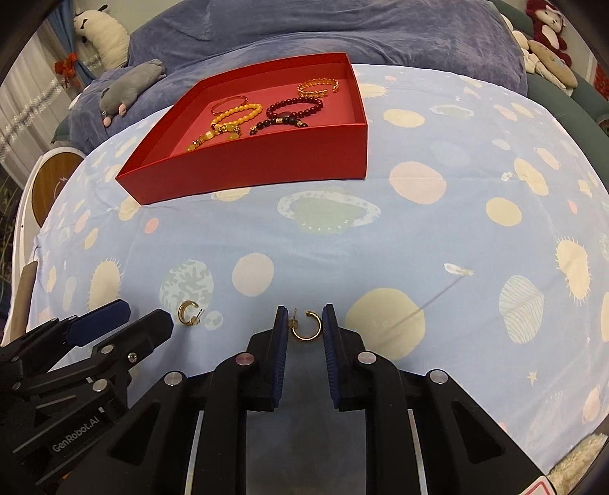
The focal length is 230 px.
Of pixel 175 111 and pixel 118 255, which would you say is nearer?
pixel 118 255

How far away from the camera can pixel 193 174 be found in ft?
0.575

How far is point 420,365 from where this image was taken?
0.349 ft

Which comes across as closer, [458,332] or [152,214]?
[458,332]

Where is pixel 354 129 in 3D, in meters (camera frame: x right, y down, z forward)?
(0.031, -0.081, 0.133)

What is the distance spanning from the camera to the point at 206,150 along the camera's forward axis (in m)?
0.152

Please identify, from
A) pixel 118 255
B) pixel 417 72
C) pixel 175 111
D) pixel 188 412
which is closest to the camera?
pixel 188 412

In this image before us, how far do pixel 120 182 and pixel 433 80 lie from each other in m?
0.463

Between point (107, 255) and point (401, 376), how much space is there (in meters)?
0.282

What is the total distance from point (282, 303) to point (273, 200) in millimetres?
83

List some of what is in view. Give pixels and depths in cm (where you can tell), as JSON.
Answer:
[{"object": "red tray", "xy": [251, 171], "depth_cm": 17.4}, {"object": "gold hoop earring", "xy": [306, 330]}]

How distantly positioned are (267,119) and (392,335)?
0.261 m

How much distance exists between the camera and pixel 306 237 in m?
0.158

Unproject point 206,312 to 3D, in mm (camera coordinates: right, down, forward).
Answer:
(-65, 37, 144)

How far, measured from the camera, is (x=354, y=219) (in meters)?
0.158

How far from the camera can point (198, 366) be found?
127mm

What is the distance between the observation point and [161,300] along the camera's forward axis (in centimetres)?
15.4

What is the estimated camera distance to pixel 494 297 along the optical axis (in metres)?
0.113
